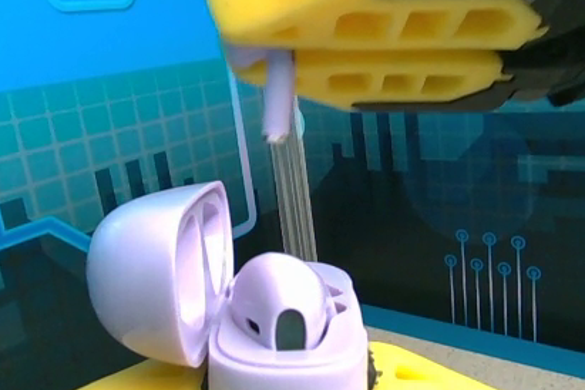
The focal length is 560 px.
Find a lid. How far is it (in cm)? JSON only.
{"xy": [161, 268], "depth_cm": 6.4}
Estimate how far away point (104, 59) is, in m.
0.65
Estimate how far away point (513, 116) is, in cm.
66.0
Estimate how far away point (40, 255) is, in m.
0.60
